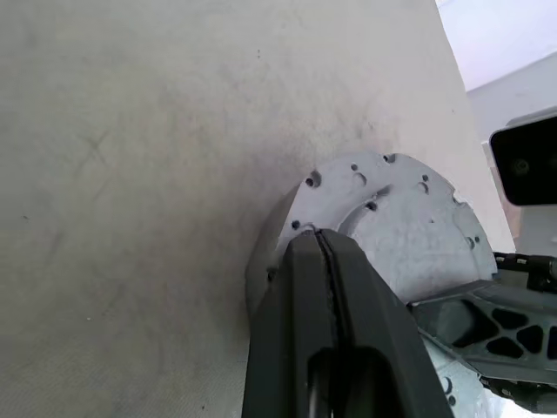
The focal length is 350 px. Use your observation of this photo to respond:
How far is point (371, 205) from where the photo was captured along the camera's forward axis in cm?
11.9

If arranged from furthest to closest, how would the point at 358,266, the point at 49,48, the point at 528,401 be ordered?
the point at 528,401 → the point at 49,48 → the point at 358,266

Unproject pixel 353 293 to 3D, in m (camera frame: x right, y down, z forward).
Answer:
(0.014, 0.015, 0.065)

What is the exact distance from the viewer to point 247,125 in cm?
14.6

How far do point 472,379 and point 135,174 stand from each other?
13.0 centimetres

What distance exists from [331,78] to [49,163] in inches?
6.59

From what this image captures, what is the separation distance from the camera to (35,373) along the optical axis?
0.077 m

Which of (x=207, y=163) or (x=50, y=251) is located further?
(x=207, y=163)

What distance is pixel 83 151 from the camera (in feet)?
0.313

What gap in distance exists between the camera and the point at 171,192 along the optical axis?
11.2cm

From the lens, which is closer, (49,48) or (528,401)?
(49,48)

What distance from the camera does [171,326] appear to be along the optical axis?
0.100 m

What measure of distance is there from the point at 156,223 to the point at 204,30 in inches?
3.38

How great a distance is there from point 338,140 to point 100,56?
0.130m

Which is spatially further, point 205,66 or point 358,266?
point 205,66

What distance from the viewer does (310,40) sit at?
202mm

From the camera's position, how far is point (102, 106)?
102 mm

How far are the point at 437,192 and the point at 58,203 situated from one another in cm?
13.0

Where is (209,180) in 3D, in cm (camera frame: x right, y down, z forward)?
(-2.5, -1.1, 12.4)

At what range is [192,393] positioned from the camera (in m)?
0.100

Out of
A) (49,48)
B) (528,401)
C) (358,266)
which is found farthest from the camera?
(528,401)

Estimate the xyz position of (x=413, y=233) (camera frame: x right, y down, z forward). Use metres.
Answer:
(0.049, 0.008, 0.123)

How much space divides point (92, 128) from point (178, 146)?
0.091 feet
